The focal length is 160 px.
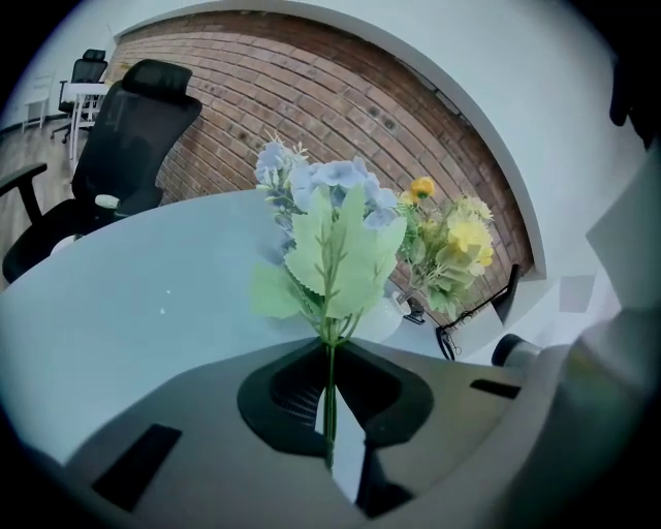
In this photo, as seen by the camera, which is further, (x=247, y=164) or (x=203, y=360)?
(x=247, y=164)

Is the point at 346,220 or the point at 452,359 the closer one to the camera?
the point at 346,220

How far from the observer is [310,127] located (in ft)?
1.52

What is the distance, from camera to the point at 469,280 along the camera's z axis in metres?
0.17

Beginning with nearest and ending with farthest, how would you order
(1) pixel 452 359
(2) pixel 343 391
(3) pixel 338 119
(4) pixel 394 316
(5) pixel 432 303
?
(2) pixel 343 391 → (5) pixel 432 303 → (4) pixel 394 316 → (3) pixel 338 119 → (1) pixel 452 359

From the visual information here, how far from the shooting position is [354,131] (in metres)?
0.45

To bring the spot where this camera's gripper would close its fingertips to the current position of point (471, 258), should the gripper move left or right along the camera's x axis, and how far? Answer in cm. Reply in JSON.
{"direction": "right", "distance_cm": 17.6}

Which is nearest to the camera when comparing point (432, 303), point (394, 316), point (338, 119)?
point (432, 303)

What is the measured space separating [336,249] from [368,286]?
31mm

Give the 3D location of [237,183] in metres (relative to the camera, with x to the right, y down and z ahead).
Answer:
(-0.406, -0.347, 0.592)

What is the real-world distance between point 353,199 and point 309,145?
0.57m

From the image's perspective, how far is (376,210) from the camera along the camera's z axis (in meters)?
0.11

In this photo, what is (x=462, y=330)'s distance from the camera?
728 mm

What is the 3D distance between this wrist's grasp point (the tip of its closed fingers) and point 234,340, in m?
0.13

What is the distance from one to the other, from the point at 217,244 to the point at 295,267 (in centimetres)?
20.7

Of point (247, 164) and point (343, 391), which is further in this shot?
point (247, 164)

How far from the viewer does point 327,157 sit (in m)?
0.51

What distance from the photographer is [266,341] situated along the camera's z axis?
0.578ft

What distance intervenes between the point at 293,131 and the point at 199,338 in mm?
665

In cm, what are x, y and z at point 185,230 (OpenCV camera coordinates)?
(-22.5, -4.8, 19.2)

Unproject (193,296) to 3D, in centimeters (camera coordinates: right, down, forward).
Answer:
(-16.1, 4.2, 15.0)

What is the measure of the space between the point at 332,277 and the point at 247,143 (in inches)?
28.79

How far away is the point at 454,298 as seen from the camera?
6.83 inches

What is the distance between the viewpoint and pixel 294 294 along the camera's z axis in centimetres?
9.7

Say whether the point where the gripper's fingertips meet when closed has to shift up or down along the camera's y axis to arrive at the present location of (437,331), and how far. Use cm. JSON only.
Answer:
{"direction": "down", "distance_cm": 28.9}

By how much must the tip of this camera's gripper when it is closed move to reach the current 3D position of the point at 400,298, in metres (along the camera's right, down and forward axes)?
(0.095, 0.000, 0.099)

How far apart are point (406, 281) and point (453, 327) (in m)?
0.52
